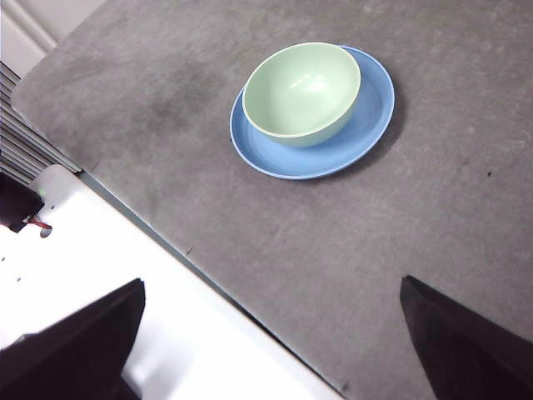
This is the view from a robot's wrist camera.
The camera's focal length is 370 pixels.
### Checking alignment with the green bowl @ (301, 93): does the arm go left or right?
Right.

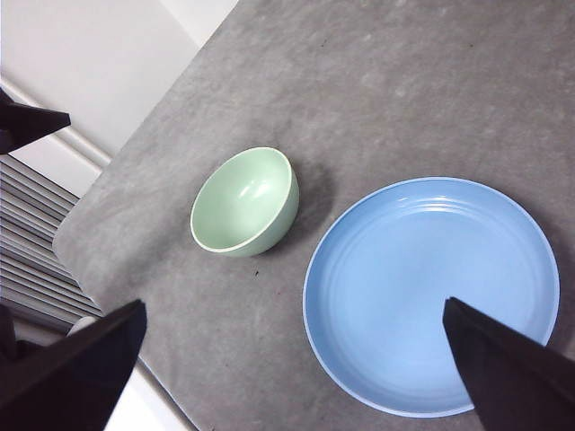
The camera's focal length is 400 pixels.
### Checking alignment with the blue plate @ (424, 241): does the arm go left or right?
Right.

